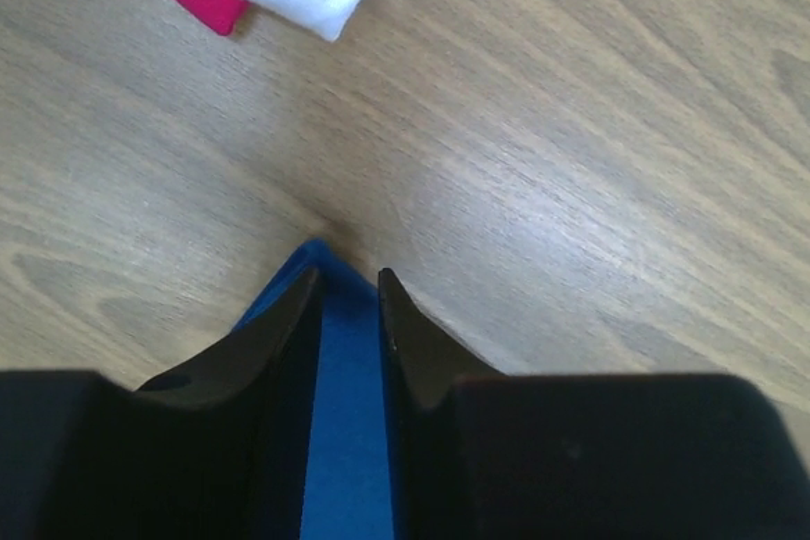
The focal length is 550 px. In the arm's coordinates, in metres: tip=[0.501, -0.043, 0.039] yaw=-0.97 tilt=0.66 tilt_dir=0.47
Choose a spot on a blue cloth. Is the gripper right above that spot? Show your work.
Blue cloth: at (348, 481)
Spot straight below the gripper: (343, 262)
Offset right in the picture ~ 0.001 m
Offset up in the picture ~ -0.080 m
Picture right, in the arm's axes = (cos(yaw), sin(yaw)) = (cos(-0.97), sin(-0.97)) = (0.565, -0.825)
Picture up, in the arm's axes = (-sin(yaw), cos(yaw)) = (0.825, 0.565)
Move = offset right * picture right + offset up * picture up = 0.001 * (0.565, -0.825) + (-0.080) * (0.825, 0.565) = (-0.065, -0.046) m
New position = tip + move = (0.501, -0.043) + (-0.065, -0.046) = (0.436, -0.089) m
Length of the move = sqrt((-0.065)**2 + (-0.046)**2) = 0.080 m
Lined up (within 0.02 m)? 0.080 >= 0.02, so no
